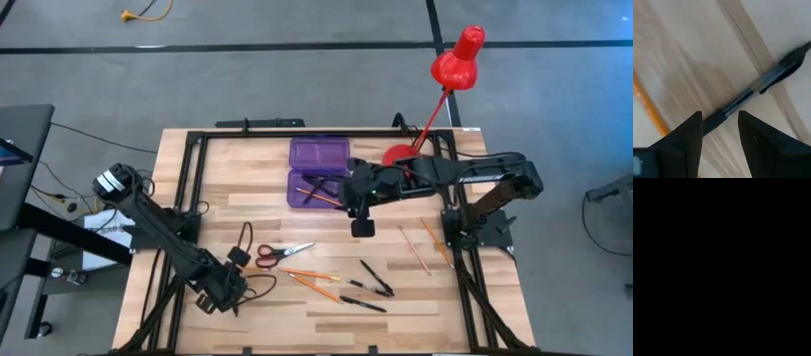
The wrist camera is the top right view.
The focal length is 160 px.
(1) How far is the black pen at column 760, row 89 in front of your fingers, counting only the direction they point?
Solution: I'd say 1 inch.
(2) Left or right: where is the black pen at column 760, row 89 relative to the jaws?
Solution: Right!
